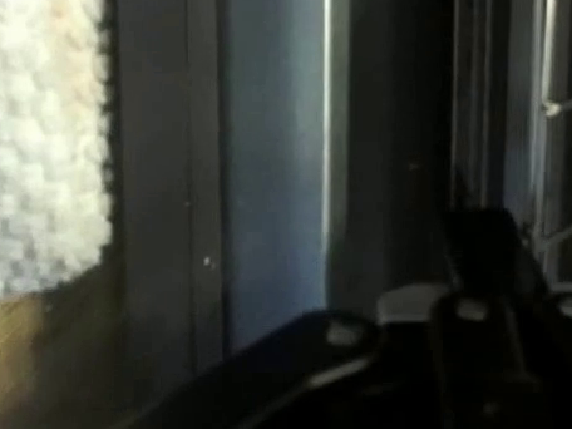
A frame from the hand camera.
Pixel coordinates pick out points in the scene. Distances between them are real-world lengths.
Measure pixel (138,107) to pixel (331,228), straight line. The distance separating pixel (138,107) and pixel (331,228) is roughly 4.8cm.
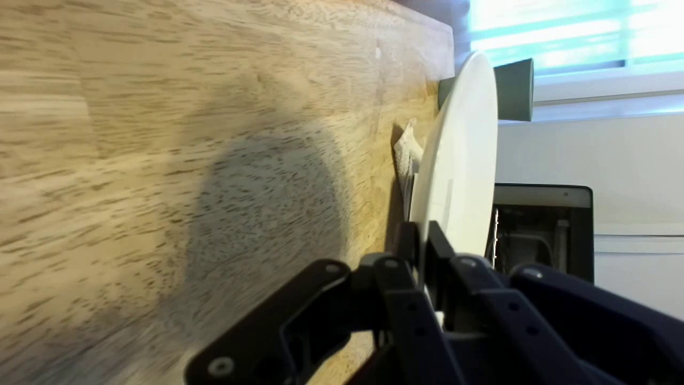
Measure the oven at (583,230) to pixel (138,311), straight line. The distance separating the oven at (583,230) and pixel (138,311) is roughly 53.8cm.
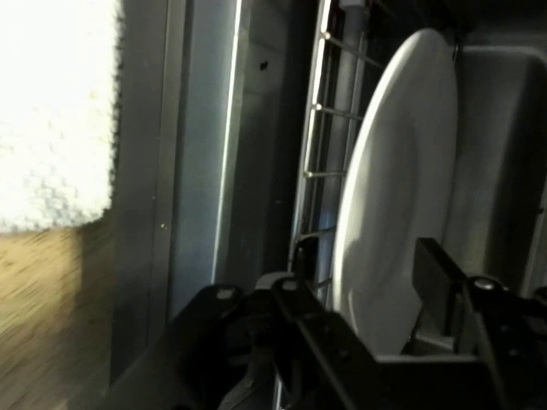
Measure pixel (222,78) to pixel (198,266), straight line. The distance separating pixel (222,78) and pixel (198,266) is roughly 8.1cm.
